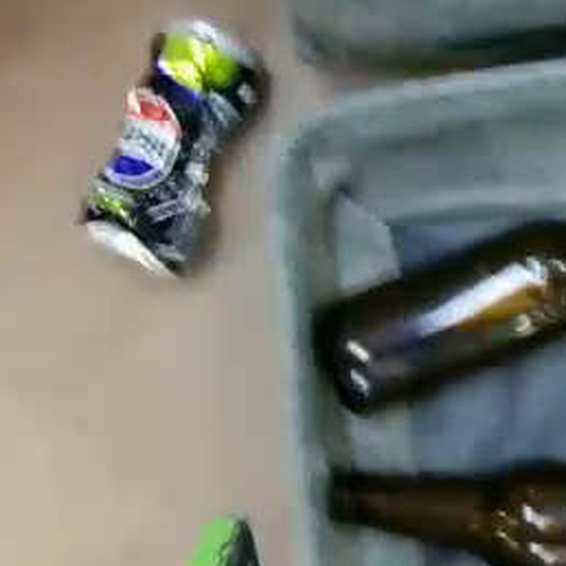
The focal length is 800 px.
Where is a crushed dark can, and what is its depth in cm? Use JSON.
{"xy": [205, 86], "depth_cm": 37.7}
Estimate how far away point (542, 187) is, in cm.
36.0
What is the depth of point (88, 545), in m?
0.439
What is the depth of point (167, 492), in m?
0.424
